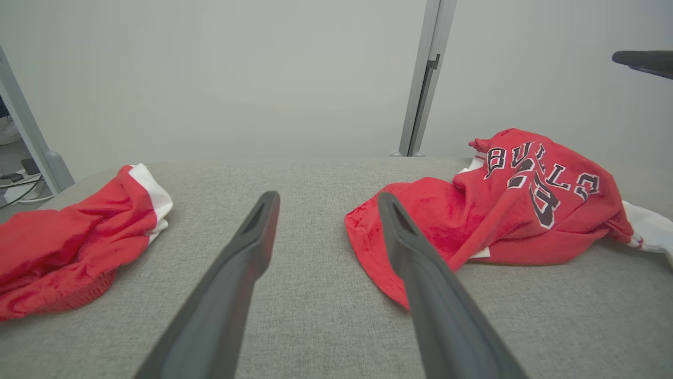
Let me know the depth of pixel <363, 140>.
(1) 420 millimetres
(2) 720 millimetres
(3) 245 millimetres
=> (2) 720 millimetres
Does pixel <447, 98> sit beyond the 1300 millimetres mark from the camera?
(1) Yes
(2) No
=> (2) No
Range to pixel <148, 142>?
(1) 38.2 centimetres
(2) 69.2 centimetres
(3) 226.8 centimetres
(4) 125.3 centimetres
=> (2) 69.2 centimetres
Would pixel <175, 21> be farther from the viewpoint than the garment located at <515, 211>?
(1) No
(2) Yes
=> (2) Yes
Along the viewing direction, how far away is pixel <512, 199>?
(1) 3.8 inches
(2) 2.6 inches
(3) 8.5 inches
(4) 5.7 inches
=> (3) 8.5 inches
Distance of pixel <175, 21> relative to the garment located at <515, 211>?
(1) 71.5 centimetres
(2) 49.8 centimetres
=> (1) 71.5 centimetres
